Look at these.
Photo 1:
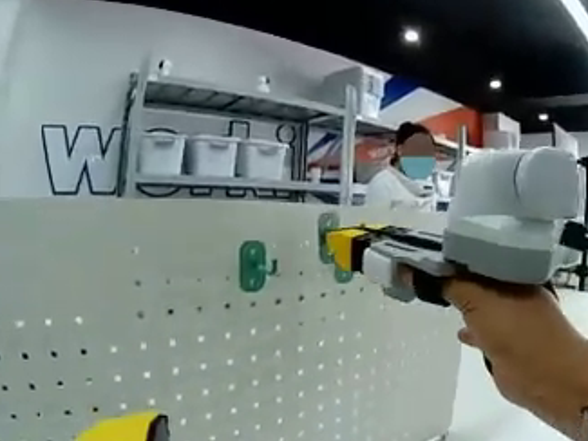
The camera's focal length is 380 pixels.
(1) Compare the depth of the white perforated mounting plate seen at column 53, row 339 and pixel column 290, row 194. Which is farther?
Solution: Looks like pixel column 290, row 194.
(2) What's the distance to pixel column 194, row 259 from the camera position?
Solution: 30.6 centimeters from the camera.
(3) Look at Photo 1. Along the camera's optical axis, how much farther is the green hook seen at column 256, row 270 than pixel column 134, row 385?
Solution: Roughly 5.8 centimeters farther from the camera.
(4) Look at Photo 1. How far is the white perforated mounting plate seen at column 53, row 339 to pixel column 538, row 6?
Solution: 373.3 centimeters
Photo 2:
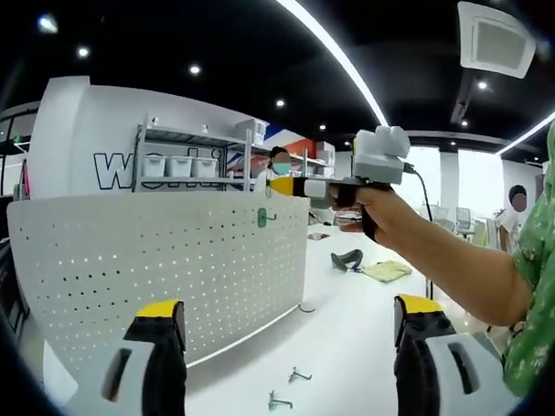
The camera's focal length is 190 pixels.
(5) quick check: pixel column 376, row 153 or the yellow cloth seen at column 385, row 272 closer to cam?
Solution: That would be pixel column 376, row 153.
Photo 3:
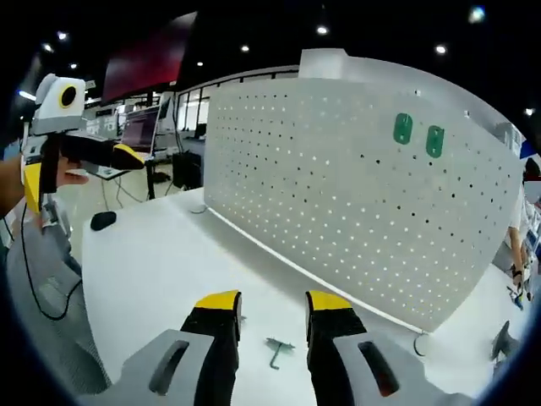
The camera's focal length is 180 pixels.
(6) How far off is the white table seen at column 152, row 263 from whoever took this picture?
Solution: Roughly 30.0 centimeters from the viewpoint.
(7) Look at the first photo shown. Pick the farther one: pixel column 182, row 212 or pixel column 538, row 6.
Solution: Probably pixel column 538, row 6.
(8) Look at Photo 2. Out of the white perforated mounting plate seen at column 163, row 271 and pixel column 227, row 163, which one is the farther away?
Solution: It's pixel column 227, row 163.
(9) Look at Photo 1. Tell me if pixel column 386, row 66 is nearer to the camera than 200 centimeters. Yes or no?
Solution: No
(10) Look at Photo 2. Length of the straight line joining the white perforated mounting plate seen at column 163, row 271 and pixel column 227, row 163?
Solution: They're about 300.3 centimeters apart.
